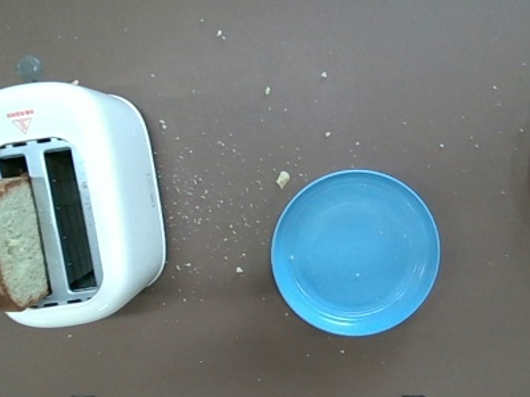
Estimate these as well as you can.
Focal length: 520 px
<question>Horizontally speaking, does the blue plate at [357, 251] need to move left or right to be in the middle of the image?
A: left
B: right</question>
<answer>A</answer>
<question>Relative to the blue plate at [357, 251], tell me if the white toaster is right or left in the image.
A: left
B: right</question>
<answer>A</answer>
<question>Does the width of the blue plate at [357, 251] exceed 40 centimetres?
A: No
B: Yes</question>
<answer>A</answer>
